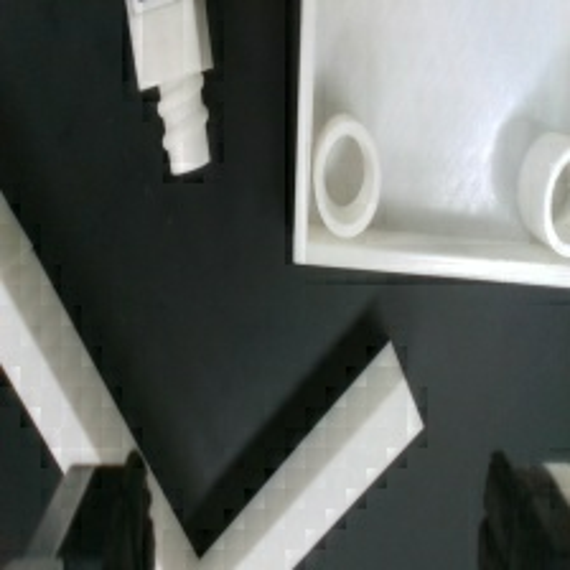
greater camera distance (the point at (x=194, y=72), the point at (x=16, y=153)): the point at (x=16, y=153)
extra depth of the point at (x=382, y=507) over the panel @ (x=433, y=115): 4 cm
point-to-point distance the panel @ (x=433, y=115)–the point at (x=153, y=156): 16 cm
